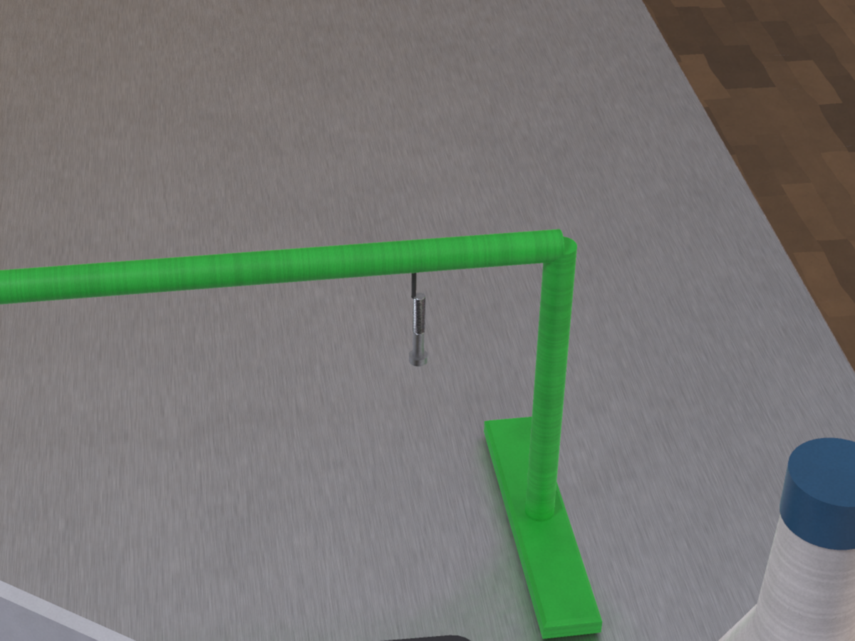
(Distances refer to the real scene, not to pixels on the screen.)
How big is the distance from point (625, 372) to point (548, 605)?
0.21 meters

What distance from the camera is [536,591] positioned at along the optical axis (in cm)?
83.4

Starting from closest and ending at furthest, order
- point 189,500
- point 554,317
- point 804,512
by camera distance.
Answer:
point 804,512 → point 554,317 → point 189,500

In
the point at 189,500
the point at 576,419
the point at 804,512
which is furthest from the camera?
the point at 576,419

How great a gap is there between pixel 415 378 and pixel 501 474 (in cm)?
10.8

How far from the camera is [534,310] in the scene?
1.05 m

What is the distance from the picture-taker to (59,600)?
0.84m

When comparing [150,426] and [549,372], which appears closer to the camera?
[549,372]

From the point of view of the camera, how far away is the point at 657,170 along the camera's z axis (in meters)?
1.19

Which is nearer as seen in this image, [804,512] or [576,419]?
[804,512]

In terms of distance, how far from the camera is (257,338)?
3.339ft

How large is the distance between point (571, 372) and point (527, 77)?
37.2cm

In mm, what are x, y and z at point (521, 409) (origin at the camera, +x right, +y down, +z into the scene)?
(56, 52, 968)

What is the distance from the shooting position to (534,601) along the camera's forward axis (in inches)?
32.91

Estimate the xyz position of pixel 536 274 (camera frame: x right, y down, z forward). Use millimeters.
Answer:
(71, -30, 1078)

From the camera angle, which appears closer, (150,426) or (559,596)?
(559,596)

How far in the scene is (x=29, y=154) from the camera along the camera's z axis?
1.19m

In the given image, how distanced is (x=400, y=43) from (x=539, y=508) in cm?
57.7

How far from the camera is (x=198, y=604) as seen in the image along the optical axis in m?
0.84

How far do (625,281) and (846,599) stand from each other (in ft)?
1.95

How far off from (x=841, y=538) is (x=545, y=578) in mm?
379

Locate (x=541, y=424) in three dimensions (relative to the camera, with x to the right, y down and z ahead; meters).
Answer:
(0.058, 0.053, 0.835)

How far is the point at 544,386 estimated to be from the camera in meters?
0.82
